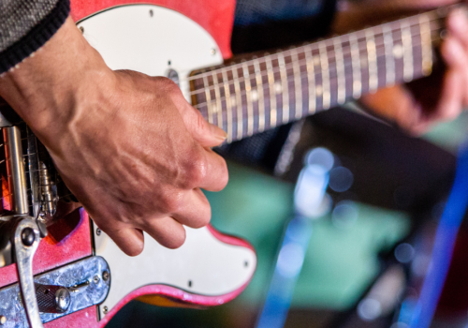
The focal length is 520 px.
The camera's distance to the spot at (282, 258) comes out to 96.5 centimeters.
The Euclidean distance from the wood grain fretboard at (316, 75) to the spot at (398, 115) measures 25.3 centimeters.
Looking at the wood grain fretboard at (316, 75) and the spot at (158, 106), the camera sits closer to the spot at (158, 106).
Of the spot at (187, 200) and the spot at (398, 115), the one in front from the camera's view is the spot at (187, 200).
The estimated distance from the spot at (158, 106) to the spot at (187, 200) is 9.3 centimeters.
